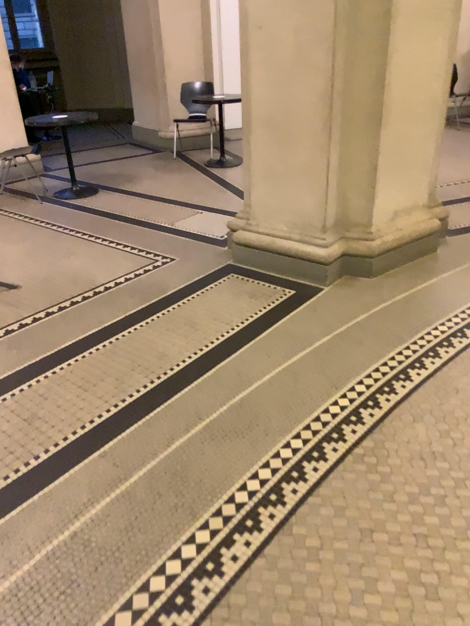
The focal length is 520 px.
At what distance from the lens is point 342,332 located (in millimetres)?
2547

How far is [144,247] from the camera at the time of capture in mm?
3709

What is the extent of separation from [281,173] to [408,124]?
78cm

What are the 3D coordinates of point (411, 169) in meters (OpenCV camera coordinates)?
(1.08, -0.84, 3.15)

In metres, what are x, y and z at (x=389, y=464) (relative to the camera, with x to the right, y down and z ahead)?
(0.53, 0.54, 1.77)

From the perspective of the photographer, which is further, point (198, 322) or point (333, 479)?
point (198, 322)

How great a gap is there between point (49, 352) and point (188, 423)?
910 mm

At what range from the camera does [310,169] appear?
2.88m

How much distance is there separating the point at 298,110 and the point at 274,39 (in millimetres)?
387

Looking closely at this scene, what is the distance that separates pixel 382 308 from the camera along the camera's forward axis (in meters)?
2.74

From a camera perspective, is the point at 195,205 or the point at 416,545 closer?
the point at 416,545

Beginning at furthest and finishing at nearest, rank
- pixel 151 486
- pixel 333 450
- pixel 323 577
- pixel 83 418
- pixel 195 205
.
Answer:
pixel 195 205
pixel 83 418
pixel 333 450
pixel 151 486
pixel 323 577

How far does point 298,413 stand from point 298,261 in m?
1.31

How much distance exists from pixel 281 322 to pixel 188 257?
3.61 feet

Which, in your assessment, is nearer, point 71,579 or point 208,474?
point 71,579

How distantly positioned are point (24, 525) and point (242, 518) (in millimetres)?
670

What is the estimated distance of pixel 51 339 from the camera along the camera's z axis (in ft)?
8.56

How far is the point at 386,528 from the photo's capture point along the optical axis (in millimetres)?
1541

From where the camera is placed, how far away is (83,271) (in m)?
3.37

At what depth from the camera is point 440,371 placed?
2.22 metres

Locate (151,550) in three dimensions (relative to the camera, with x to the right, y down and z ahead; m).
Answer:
(-0.24, 0.71, 1.50)

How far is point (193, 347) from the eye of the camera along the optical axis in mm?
2488

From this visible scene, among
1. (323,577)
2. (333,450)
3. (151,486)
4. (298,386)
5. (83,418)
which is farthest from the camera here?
(298,386)
